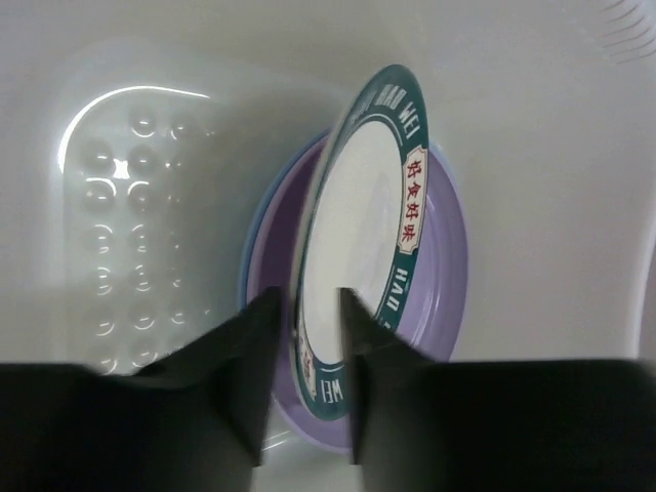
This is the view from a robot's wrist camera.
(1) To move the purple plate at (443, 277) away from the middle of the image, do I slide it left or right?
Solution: Right
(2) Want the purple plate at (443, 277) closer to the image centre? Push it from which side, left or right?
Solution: Right
